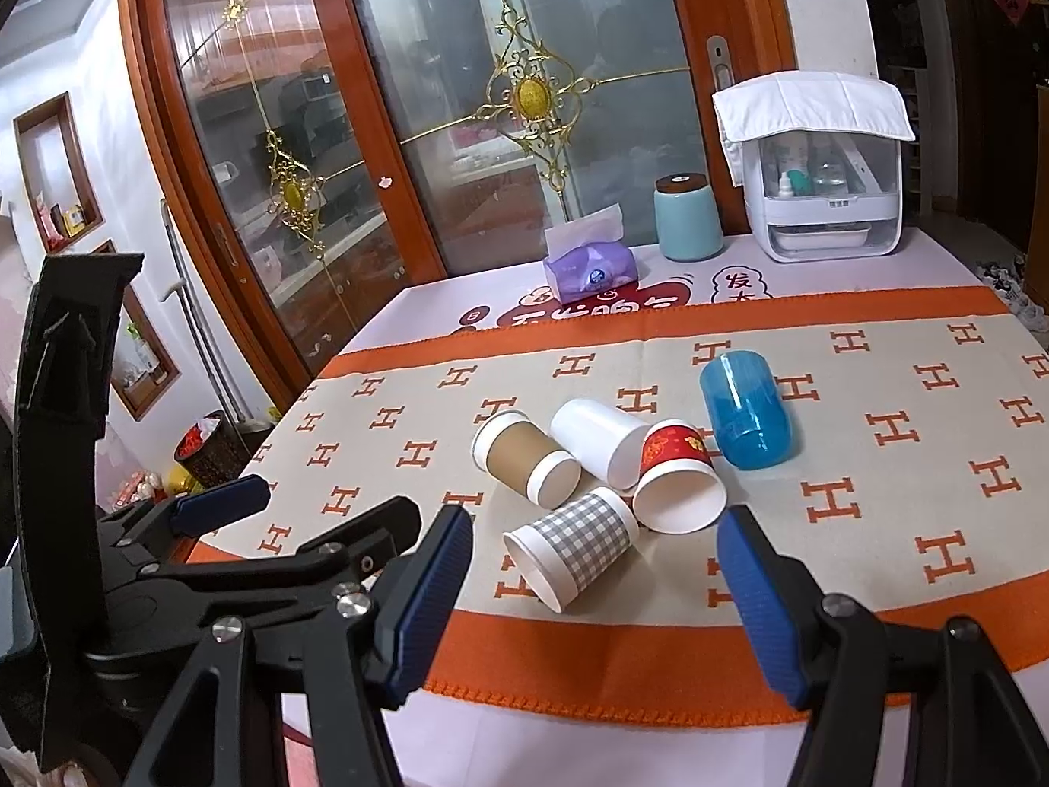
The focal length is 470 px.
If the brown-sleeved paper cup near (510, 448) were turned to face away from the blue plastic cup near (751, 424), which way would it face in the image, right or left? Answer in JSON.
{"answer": "left"}

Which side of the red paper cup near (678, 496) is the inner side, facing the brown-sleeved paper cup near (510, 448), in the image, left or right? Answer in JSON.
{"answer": "left"}

